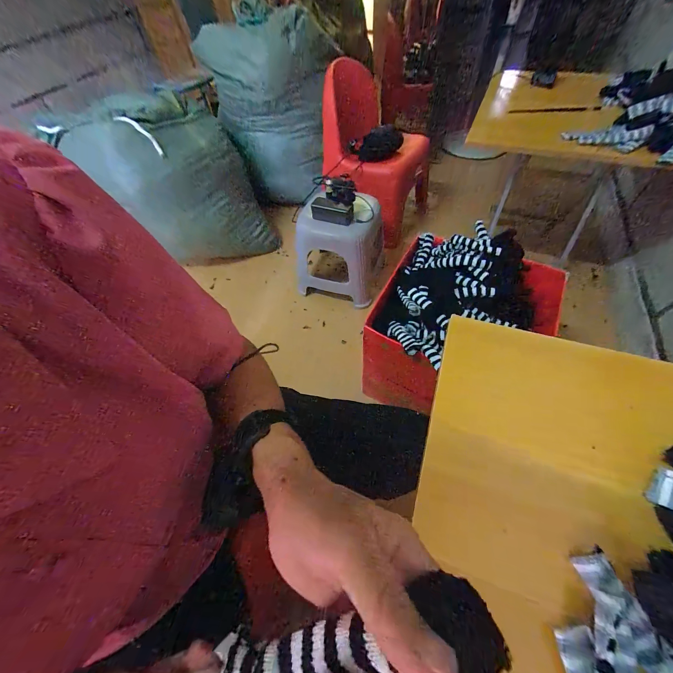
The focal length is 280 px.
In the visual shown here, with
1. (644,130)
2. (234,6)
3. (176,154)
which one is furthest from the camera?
(234,6)

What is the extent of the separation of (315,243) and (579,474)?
2.946 feet

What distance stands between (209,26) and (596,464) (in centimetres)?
187.5

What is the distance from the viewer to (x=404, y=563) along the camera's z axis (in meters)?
0.140

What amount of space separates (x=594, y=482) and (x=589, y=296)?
1.060 metres

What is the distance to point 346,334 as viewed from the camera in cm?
105.4

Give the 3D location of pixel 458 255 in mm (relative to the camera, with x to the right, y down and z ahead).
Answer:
(269, -178, 623)

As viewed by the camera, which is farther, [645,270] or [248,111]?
[248,111]

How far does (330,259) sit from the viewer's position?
1273mm

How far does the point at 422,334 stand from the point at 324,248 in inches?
21.66

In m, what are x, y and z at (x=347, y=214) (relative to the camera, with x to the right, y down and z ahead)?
(0.035, -0.395, 0.918)

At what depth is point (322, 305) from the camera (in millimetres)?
1119

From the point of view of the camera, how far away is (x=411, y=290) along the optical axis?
0.635 m

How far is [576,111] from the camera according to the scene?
864 millimetres

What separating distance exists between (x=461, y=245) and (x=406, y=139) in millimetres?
826

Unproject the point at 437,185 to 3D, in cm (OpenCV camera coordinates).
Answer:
(55.0, -82.1, 153.8)

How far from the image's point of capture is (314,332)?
3.553 ft

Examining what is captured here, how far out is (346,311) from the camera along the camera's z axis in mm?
1097

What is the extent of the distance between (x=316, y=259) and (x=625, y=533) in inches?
47.45

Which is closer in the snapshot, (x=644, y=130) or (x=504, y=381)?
(x=504, y=381)

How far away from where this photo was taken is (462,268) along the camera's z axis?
2.024ft

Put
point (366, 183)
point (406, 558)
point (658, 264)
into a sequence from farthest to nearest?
point (366, 183) > point (658, 264) > point (406, 558)

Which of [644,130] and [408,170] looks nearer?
[644,130]
